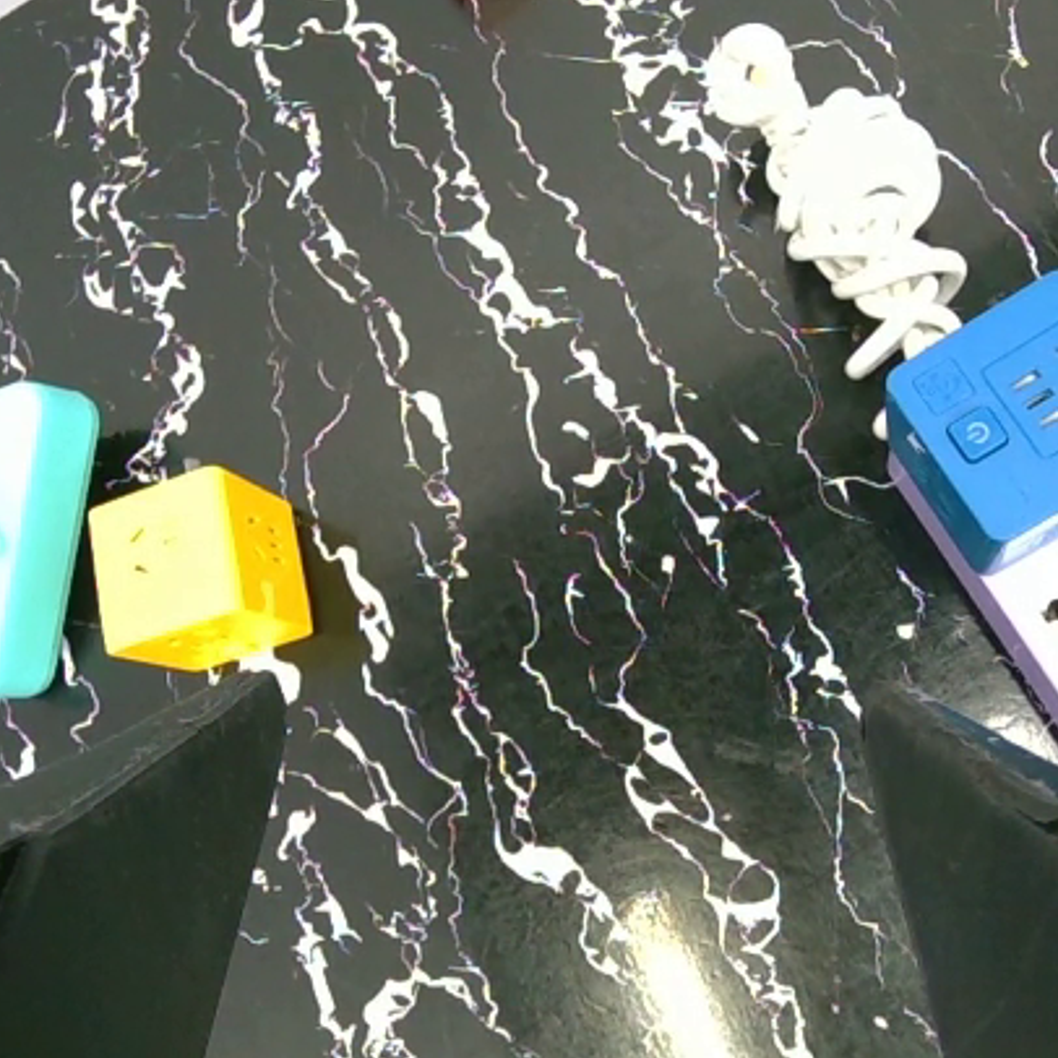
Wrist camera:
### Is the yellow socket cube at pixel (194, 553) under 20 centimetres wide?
Yes.

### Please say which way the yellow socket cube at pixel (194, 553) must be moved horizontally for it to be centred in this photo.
Right.

